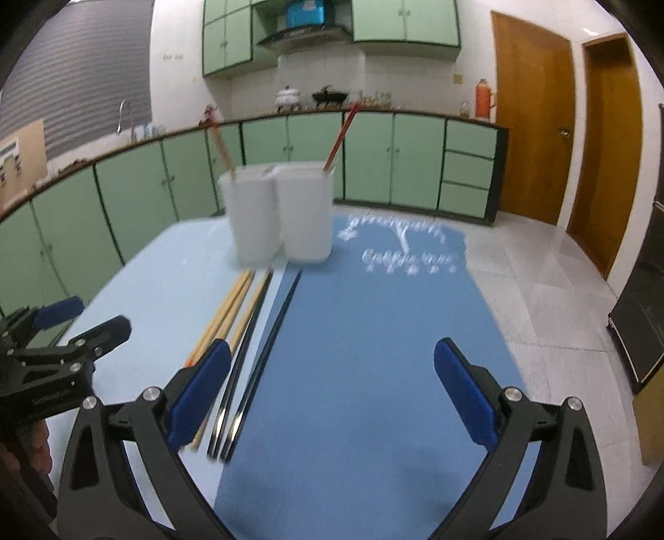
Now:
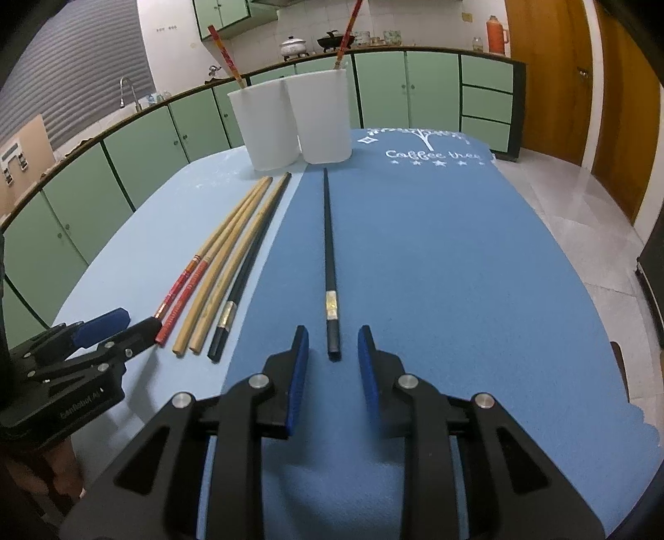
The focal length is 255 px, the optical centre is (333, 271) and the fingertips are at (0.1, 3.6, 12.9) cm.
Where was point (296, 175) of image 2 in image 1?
[277, 274]
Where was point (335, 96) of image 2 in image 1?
[320, 199]
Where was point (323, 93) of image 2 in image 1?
[310, 196]
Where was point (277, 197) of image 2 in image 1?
[258, 303]
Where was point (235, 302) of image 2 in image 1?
[227, 409]
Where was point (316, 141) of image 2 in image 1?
[298, 239]
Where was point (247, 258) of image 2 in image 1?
[234, 369]
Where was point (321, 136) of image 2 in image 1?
[303, 235]
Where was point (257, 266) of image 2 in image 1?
[242, 378]
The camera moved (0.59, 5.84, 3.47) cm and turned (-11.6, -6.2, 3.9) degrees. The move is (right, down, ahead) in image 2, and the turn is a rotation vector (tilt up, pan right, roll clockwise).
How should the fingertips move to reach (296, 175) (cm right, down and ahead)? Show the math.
Same point in image 1: (277, 274)
Lens distortion: too large to triangulate
Depth by eye ≈ 29.7 cm
Right of the camera ≈ -4.5 cm
Down from the camera ≈ -11.9 cm
From the fingertips = (right, down, depth) - fingertips = (-4.5, -11.9, 29.7) - (0.1, 3.6, 12.9) = (-4.6, -15.5, 16.8) cm
Between the fingers? no
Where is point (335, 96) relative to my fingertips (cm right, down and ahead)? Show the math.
Same point in image 1: (320, 199)
Lens distortion: too large to triangulate
Depth by eye ≈ 24.8 cm
Right of the camera ≈ 0.3 cm
Down from the camera ≈ -20.5 cm
From the fingertips = (right, down, depth) - fingertips = (0.3, -20.5, 24.8) - (0.1, 3.6, 12.9) = (0.2, -24.1, 11.9) cm
Between the fingers? no
